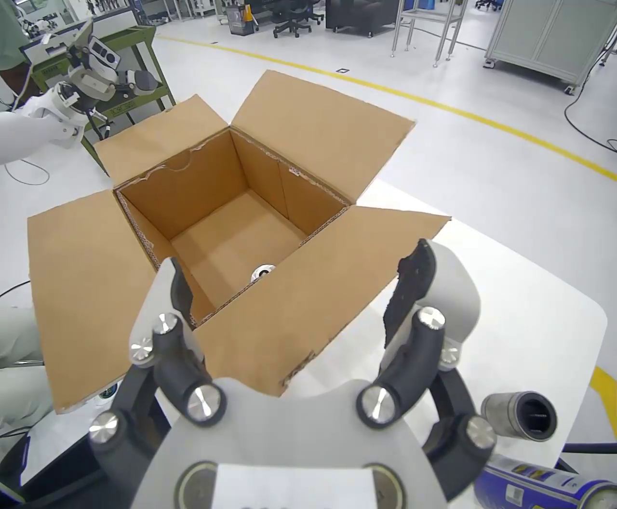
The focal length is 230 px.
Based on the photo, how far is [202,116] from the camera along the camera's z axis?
442 mm

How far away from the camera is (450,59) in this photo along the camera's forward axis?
8.296 feet

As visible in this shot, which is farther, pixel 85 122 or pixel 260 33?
pixel 260 33

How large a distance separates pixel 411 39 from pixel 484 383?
14.229 ft

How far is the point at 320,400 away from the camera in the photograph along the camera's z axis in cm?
5.8

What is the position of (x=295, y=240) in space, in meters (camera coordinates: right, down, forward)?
(-0.007, -0.009, 0.460)

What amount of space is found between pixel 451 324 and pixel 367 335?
12.04 inches

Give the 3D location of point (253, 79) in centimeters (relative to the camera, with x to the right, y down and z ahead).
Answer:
(-51.7, -193.6, 260.8)

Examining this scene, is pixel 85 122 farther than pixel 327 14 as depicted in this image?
No

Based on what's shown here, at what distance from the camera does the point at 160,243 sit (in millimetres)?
382

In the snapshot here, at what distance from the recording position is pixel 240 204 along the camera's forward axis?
52.8cm

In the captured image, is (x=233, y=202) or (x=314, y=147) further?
(x=233, y=202)

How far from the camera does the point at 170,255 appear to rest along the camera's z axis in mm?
394

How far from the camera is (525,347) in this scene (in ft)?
1.018

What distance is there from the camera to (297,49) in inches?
124.68

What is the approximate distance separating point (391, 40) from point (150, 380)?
4.473 meters

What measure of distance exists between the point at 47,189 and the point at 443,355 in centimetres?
249.9

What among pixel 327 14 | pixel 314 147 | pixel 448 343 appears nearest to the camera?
pixel 448 343

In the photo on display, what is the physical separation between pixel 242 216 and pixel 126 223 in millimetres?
229

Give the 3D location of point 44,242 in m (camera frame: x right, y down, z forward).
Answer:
(-0.328, -0.003, 0.277)

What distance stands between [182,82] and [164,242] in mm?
3253

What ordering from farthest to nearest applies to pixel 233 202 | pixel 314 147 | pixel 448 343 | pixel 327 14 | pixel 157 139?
1. pixel 327 14
2. pixel 233 202
3. pixel 157 139
4. pixel 314 147
5. pixel 448 343

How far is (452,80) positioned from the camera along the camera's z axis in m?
2.192
